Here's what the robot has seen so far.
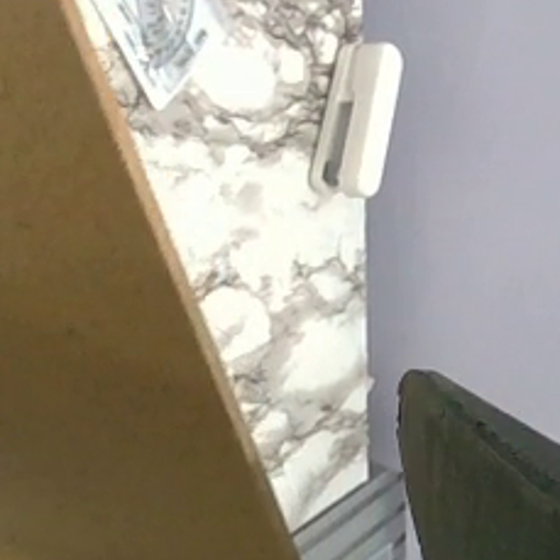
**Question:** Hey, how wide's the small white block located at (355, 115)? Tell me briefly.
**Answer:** About 0.045 m.

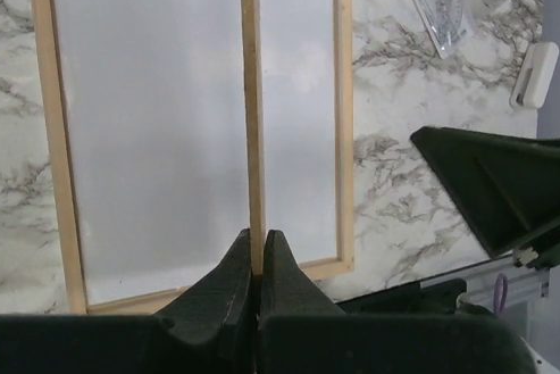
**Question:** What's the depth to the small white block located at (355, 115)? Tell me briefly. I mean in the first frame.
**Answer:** Maybe 0.639 m.

